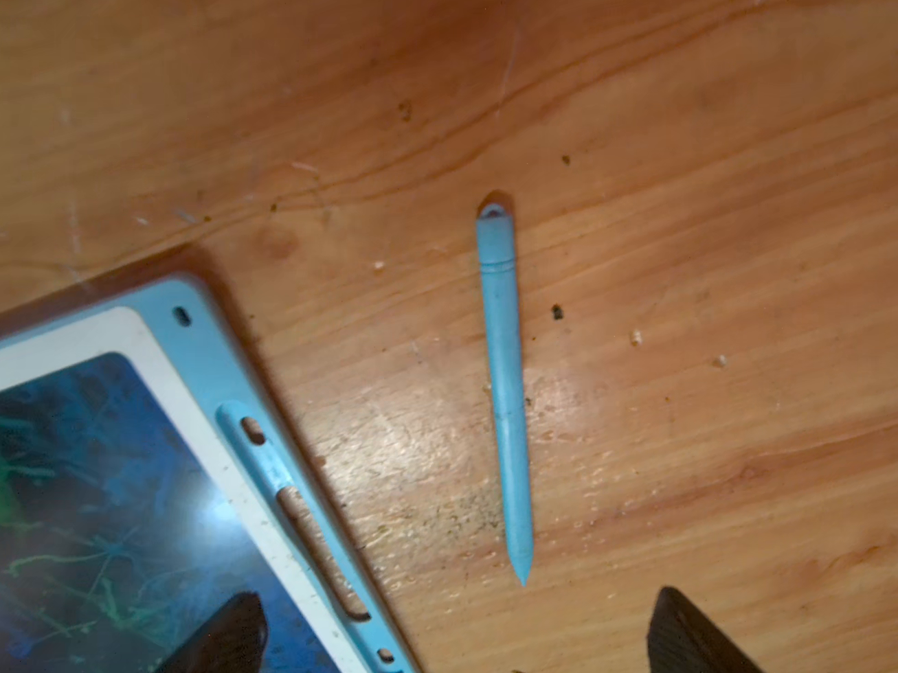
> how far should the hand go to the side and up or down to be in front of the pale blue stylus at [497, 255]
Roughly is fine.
1 cm to the right, 6 cm up
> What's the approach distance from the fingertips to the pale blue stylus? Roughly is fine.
5 cm
